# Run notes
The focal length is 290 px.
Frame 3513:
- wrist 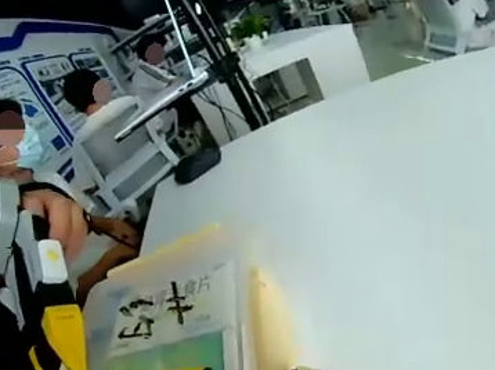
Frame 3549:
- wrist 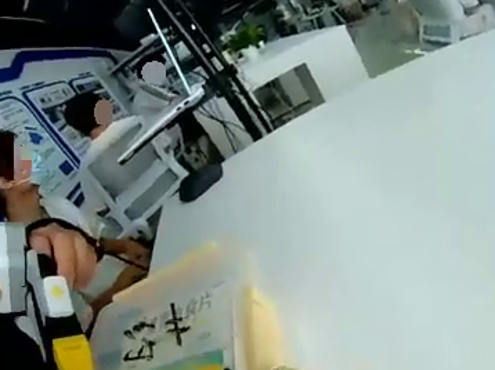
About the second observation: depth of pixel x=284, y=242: 310 mm
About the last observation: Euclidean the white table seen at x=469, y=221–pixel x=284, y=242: 192 mm
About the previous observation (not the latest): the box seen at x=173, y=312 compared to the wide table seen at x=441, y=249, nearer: the box
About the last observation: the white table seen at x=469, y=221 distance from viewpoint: 197 mm
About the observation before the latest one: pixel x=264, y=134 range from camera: 583 mm
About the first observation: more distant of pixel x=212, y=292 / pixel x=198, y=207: pixel x=198, y=207
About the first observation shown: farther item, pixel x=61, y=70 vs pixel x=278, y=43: pixel x=61, y=70
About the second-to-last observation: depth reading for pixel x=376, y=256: 234 mm
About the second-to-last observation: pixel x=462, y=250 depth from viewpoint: 194 mm
